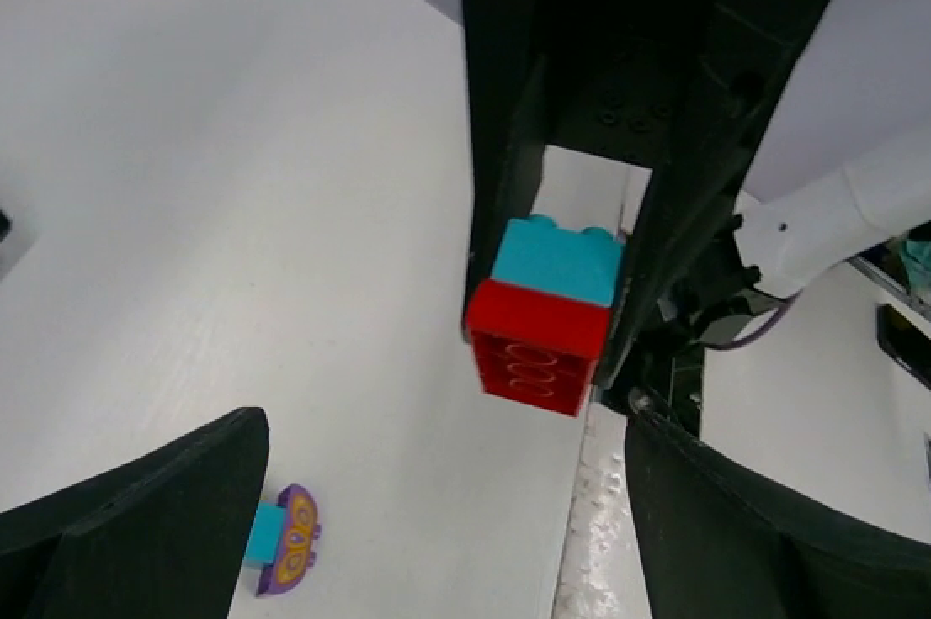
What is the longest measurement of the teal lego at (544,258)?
30mm
